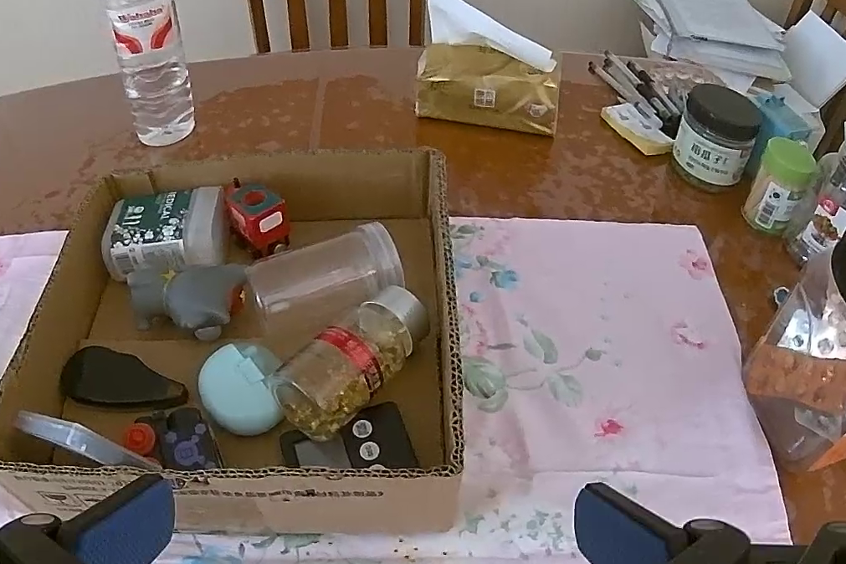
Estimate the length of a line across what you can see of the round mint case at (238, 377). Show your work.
Real size ~ 5.4 cm
Endpoints: (236, 343), (242, 435)
Size in the image = sqrt((242 - 236)**2 + (435 - 343)**2) = 92 px
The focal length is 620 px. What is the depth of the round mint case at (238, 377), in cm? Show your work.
Depth = focal length * real size / size in the image = 620 * 5.4 / 92 = 36.4 cm
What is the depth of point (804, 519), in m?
0.311
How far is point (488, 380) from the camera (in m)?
0.384
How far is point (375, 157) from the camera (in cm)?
42.1
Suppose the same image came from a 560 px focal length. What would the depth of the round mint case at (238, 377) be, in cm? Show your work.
Depth = focal length * real size / size in the image = 560 * 5.4 / 92 = 32.9 cm
